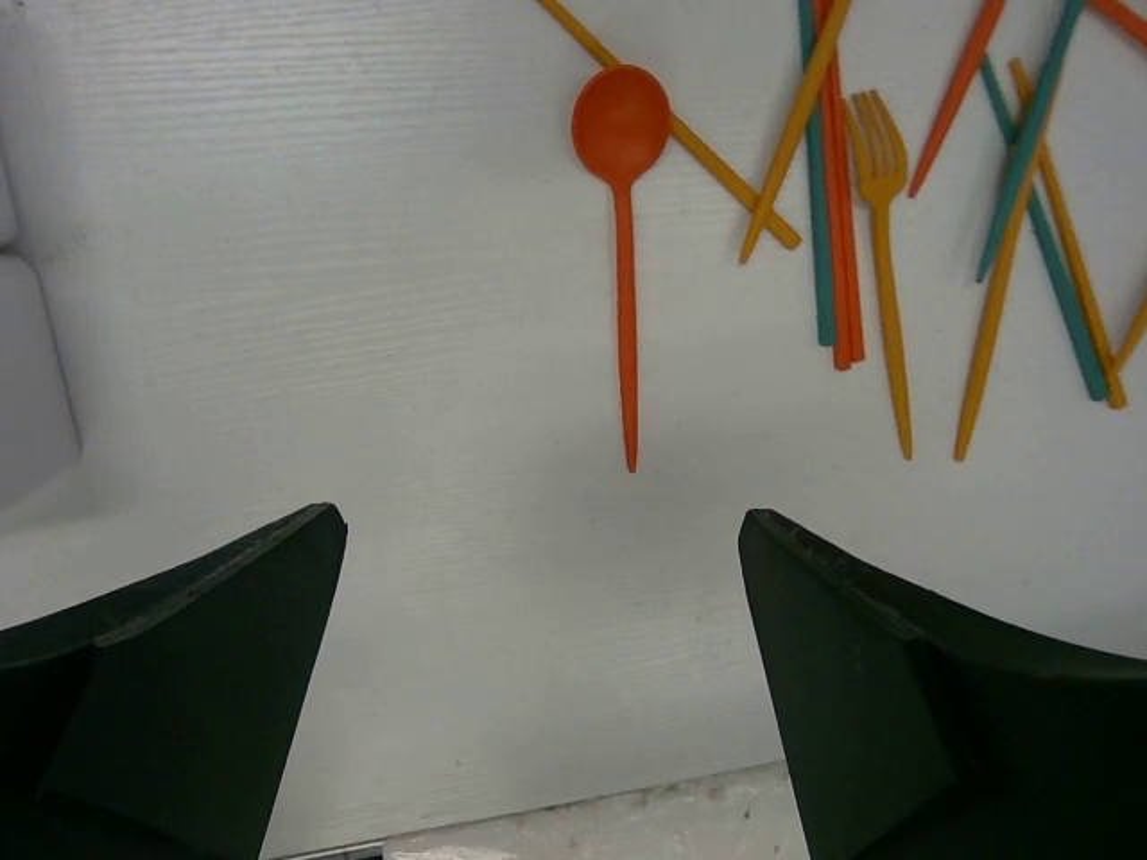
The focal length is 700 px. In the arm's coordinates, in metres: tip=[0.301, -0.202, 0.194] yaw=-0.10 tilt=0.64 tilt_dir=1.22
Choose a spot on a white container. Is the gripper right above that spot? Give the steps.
White container: at (38, 430)
Going straight down, the gripper lands at: (484, 376)
Offset right in the picture ~ -0.177 m
Offset up in the picture ~ -0.013 m
Picture right, in the arm's axes = (cos(yaw), sin(yaw)) = (cos(-0.10), sin(-0.10)) = (0.995, -0.100)
Picture up, in the arm's axes = (-sin(yaw), cos(yaw)) = (0.100, 0.995)
Move = offset right * picture right + offset up * picture up = -0.177 * (0.995, -0.100) + (-0.013) * (0.100, 0.995) = (-0.177, 0.005) m
Goal = tip + move = (0.301, -0.202) + (-0.177, 0.005) = (0.124, -0.197) m
Distance to move = sqrt((-0.177)**2 + 0.005**2) = 0.177 m
Lined up (within 0.02 m)? 0.177 >= 0.02, so no
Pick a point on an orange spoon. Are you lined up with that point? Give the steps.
Orange spoon: at (622, 117)
Going straight down, the gripper lands at: (484, 376)
Offset right in the picture ~ 0.056 m
Offset up in the picture ~ 0.106 m
Picture right, in the arm's axes = (cos(yaw), sin(yaw)) = (cos(-0.10), sin(-0.10)) = (0.995, -0.100)
Picture up, in the arm's axes = (-sin(yaw), cos(yaw)) = (0.100, 0.995)
Move = offset right * picture right + offset up * picture up = 0.056 * (0.995, -0.100) + 0.106 * (0.100, 0.995) = (0.066, 0.100) m
Goal = tip + move = (0.301, -0.202) + (0.066, 0.100) = (0.367, -0.102) m
Distance to move = sqrt(0.066**2 + 0.100**2) = 0.120 m
Lined up (within 0.02 m)? 0.120 >= 0.02, so no
